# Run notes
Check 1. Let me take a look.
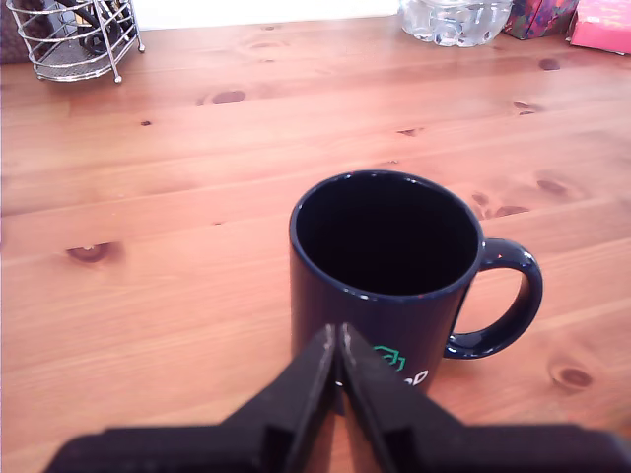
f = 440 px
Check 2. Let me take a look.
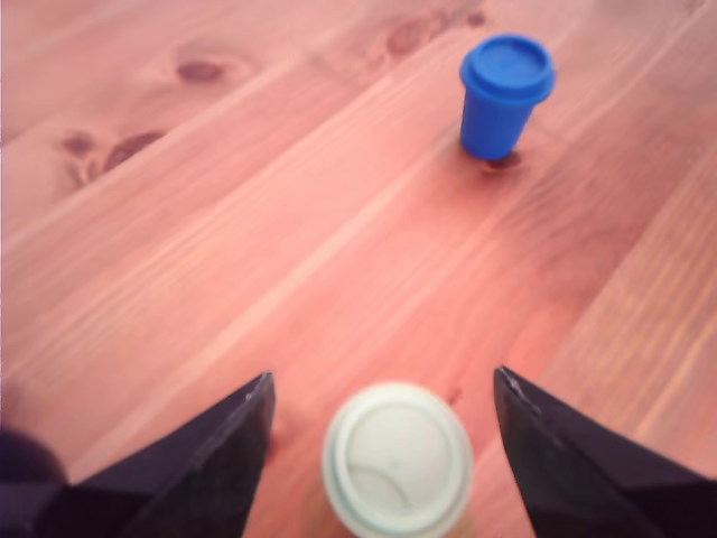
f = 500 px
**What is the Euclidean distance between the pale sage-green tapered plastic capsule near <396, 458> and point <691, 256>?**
16 centimetres

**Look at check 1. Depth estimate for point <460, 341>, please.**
24 centimetres

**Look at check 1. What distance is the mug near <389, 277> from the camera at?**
26 centimetres

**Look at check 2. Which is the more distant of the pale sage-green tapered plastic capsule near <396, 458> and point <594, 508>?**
The pale sage-green tapered plastic capsule near <396, 458>

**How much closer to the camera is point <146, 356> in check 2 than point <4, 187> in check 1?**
18 centimetres

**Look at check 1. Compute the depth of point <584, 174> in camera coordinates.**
40 centimetres

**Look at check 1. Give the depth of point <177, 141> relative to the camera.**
41 centimetres

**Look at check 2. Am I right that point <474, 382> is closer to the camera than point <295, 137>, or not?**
Yep

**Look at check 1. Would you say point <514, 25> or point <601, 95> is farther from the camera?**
Point <514, 25>

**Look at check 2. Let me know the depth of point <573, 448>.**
9 centimetres

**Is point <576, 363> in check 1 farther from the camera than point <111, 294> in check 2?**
Yep

